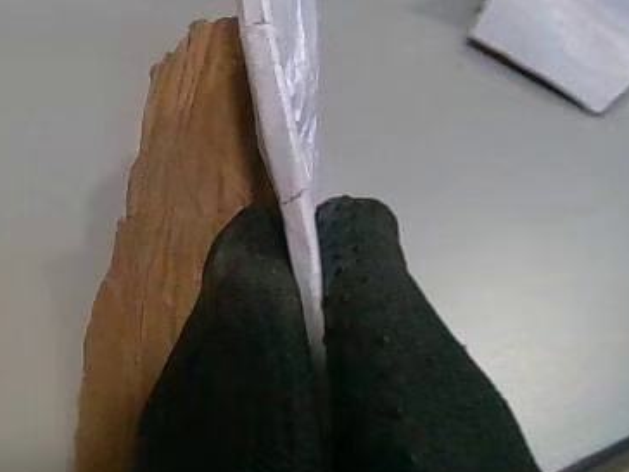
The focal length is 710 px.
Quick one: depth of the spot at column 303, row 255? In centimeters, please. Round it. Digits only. 8
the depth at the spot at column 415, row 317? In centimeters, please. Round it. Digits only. 7
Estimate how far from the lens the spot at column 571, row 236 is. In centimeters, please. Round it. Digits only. 16
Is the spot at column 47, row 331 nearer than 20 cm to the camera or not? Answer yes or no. yes
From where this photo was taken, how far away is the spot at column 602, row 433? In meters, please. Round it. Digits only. 0.13
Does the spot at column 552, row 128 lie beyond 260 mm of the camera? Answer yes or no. no
